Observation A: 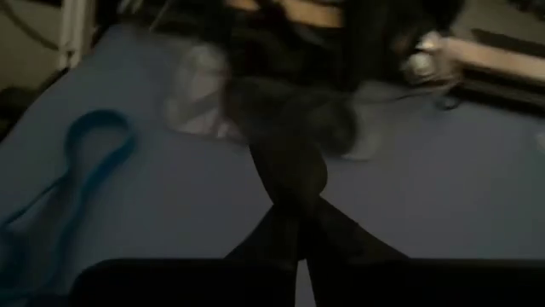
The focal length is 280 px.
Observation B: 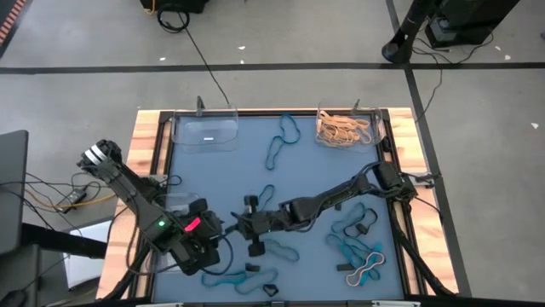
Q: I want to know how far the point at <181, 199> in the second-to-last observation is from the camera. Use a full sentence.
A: Relative to the camera, the point at <181, 199> in the second-to-last observation sits at a depth of 8.9 inches.
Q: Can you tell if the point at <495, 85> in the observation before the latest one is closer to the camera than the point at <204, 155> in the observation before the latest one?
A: No
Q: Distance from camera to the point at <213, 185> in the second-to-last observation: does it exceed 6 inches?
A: Yes
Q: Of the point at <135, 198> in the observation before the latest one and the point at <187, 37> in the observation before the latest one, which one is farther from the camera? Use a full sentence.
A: Of the pair the point at <187, 37> in the observation before the latest one and the point at <135, 198> in the observation before the latest one, the one farther out is the point at <187, 37> in the observation before the latest one.
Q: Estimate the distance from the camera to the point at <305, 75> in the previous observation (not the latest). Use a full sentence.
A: Seen from the camera, the point at <305, 75> in the previous observation (not the latest) lies at a depth of 12.2 inches.
